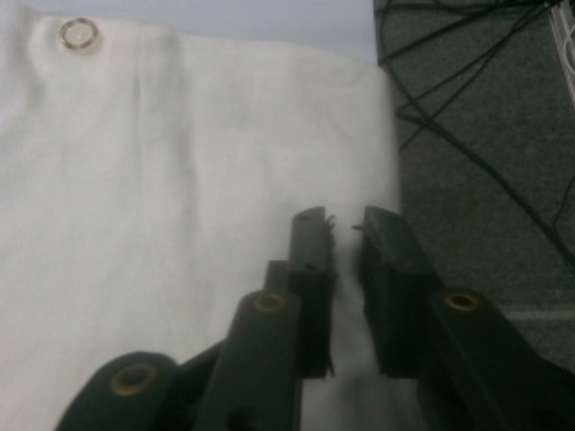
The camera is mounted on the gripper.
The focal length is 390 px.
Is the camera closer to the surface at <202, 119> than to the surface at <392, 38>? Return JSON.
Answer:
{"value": true}
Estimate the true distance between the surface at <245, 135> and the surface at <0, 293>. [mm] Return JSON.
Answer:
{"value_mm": 84}
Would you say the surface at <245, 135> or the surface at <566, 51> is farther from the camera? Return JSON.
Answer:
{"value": "surface at <566, 51>"}
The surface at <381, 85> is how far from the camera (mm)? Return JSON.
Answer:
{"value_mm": 129}
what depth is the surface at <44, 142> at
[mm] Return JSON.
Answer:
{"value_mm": 125}
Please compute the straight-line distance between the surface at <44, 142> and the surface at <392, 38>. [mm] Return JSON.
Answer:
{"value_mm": 933}
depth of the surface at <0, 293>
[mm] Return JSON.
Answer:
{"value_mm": 116}
